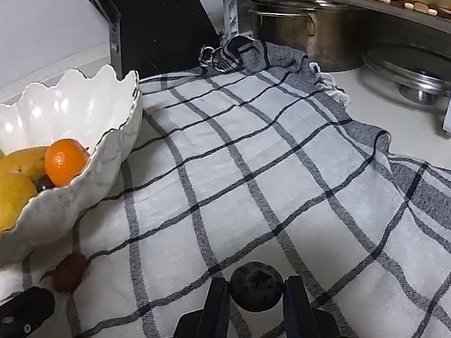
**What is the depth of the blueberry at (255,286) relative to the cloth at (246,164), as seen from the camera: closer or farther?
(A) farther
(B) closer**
B

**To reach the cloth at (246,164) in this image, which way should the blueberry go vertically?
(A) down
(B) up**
B

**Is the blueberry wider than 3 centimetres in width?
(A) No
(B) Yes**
A

